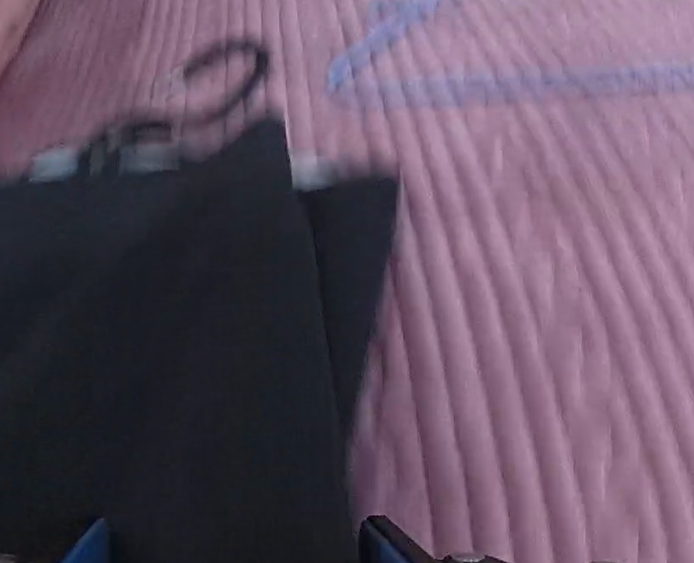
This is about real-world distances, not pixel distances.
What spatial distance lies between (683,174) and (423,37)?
13.8cm

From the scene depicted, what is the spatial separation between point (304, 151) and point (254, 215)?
0.07 m

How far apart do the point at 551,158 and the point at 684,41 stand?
4.49 inches

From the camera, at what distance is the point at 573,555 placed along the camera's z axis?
13.9cm

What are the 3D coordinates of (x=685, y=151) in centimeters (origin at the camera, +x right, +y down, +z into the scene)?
(12.8, -5.2, 21.0)

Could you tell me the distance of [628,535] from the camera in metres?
0.14

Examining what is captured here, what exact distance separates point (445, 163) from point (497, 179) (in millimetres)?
21

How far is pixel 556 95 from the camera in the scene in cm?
24.1

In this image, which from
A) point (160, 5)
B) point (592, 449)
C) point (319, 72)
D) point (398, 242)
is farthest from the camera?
point (160, 5)

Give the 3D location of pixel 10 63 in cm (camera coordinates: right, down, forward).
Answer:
(-23.2, -16.5, 38.8)

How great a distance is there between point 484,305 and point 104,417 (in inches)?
4.44

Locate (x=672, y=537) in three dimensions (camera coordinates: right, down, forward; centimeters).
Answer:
(8.6, 6.1, 13.6)

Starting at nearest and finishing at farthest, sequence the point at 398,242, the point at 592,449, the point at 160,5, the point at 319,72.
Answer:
the point at 592,449
the point at 398,242
the point at 319,72
the point at 160,5

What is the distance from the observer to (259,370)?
0.15m

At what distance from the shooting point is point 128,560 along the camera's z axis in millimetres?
123

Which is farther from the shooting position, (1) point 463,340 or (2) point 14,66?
(2) point 14,66

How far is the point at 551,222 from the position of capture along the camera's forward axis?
0.659 feet

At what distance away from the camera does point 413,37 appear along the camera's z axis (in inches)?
11.25

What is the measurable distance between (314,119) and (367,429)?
5.58 inches

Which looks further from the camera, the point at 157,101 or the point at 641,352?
the point at 157,101

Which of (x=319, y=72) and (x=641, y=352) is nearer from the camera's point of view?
(x=641, y=352)

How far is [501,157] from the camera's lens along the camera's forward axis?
0.22 meters

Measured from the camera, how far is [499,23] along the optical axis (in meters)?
0.28
